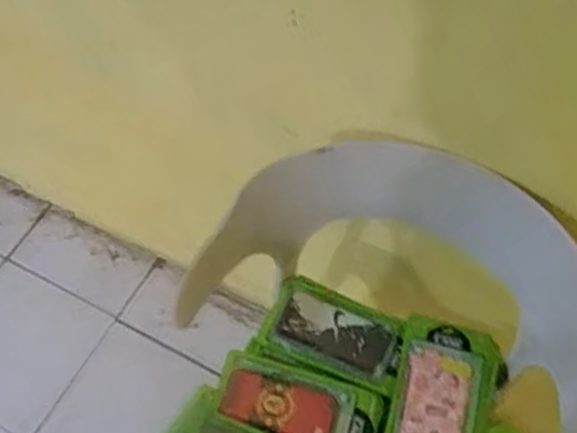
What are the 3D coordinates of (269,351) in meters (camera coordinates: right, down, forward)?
(-0.024, 0.174, 0.927)

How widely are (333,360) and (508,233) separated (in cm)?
27.4

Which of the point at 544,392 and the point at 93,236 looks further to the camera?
the point at 93,236

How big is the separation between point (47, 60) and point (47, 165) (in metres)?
0.331

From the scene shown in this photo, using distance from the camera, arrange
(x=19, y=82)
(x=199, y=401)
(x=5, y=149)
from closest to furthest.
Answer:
(x=199, y=401), (x=19, y=82), (x=5, y=149)

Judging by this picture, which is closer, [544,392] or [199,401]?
[544,392]

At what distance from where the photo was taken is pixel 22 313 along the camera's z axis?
4.831 ft

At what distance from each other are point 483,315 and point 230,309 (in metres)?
0.540

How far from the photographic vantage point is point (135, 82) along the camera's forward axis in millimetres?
1157

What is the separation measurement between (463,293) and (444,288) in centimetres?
3.1

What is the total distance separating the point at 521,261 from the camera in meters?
0.868

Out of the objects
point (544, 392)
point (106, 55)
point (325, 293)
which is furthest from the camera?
point (106, 55)

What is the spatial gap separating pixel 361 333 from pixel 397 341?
1.93 inches

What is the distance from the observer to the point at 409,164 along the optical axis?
2.776 feet

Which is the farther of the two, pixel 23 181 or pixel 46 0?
pixel 23 181

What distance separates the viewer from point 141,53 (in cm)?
107.6

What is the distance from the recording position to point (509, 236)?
33.96 inches

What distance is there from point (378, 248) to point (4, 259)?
0.843 meters

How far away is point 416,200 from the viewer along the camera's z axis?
86.8cm

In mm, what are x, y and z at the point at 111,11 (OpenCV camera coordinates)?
(-251, -291, 1014)

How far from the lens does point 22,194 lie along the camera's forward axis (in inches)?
61.41

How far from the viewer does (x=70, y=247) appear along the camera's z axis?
1538 mm

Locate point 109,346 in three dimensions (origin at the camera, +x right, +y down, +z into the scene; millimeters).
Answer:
(-364, 264, 1455)
